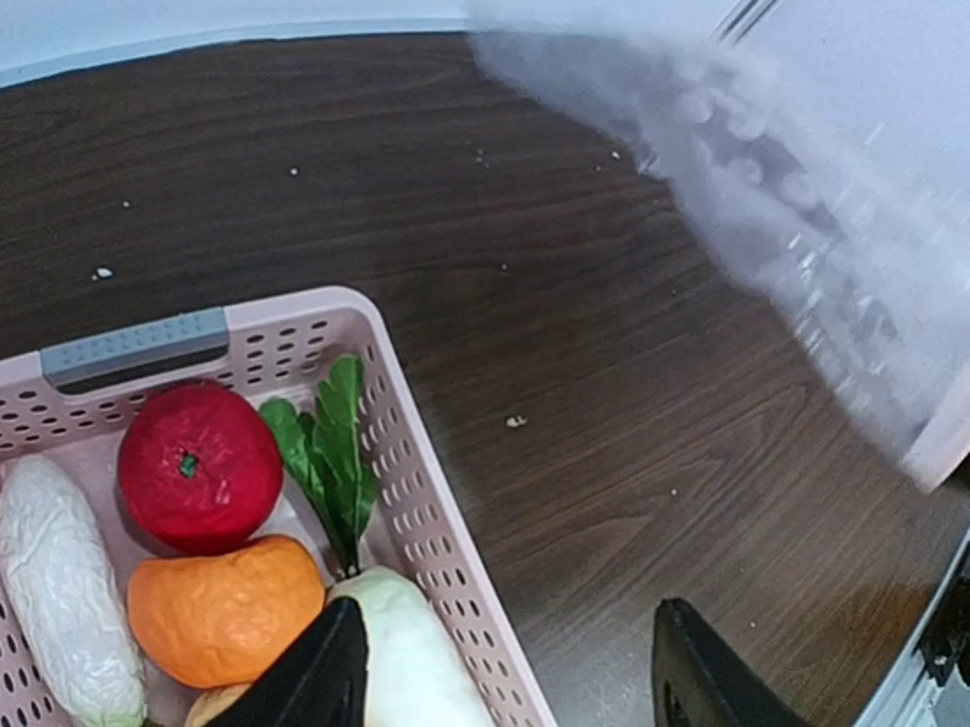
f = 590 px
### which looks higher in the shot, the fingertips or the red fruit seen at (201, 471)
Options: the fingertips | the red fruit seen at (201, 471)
the red fruit seen at (201, 471)

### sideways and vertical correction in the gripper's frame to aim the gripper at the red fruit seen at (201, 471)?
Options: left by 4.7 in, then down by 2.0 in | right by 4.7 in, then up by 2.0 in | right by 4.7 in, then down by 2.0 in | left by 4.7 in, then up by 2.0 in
left by 4.7 in, then down by 2.0 in

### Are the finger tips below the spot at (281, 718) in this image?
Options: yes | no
no

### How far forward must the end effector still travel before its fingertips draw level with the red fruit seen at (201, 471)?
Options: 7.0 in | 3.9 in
3.9 in

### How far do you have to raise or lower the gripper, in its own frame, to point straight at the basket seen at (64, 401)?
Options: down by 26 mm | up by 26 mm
down by 26 mm

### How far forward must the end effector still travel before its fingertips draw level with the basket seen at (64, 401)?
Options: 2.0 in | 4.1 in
4.1 in

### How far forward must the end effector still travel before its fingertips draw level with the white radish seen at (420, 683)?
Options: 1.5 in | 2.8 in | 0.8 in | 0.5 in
2.8 in

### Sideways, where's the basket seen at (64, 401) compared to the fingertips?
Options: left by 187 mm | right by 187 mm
left by 187 mm

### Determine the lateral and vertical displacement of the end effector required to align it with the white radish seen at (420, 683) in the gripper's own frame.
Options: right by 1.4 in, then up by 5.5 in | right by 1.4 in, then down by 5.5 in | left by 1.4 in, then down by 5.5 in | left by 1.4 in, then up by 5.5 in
left by 1.4 in, then down by 5.5 in

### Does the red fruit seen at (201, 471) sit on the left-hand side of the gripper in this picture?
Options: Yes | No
Yes

